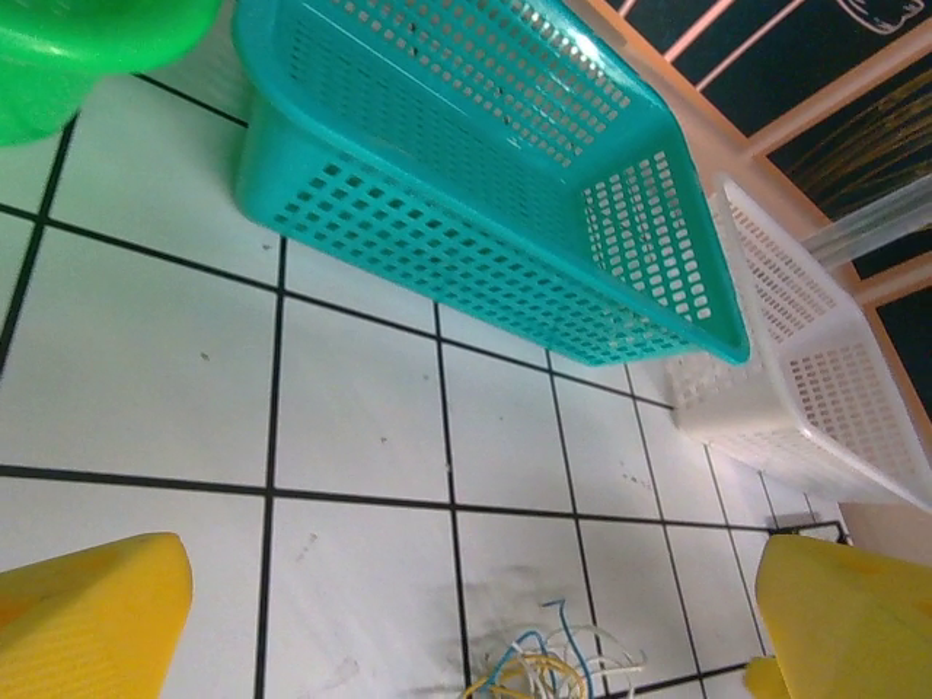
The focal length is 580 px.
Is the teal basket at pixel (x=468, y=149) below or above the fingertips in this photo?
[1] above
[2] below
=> 1
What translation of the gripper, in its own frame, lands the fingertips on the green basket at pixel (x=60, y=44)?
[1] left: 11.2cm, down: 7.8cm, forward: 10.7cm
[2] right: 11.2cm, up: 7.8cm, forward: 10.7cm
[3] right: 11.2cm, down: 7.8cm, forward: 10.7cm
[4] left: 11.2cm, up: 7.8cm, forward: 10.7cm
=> 4
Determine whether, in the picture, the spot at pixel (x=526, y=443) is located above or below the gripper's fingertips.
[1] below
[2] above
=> 2
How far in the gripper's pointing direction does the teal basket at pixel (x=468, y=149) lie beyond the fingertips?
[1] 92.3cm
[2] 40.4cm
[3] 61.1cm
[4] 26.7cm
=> 2
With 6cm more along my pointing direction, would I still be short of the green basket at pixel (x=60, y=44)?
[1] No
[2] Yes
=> 2
